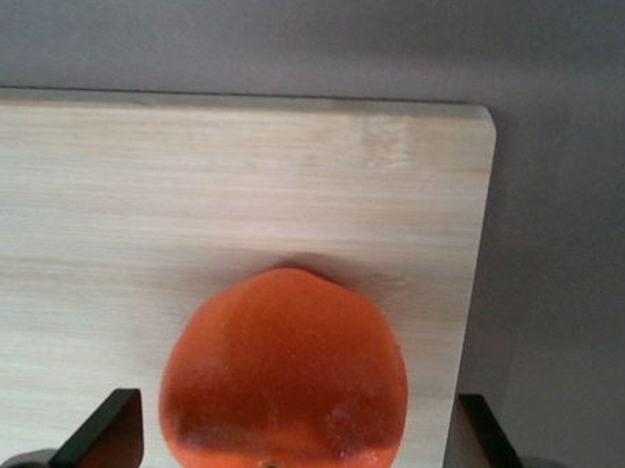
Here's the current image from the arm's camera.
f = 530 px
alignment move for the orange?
To point right at the orange, I need to shift 0.2 cm to the left and 2.7 cm up.
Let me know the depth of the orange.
Relative to the camera, the orange sits at a depth of 13.6 cm.
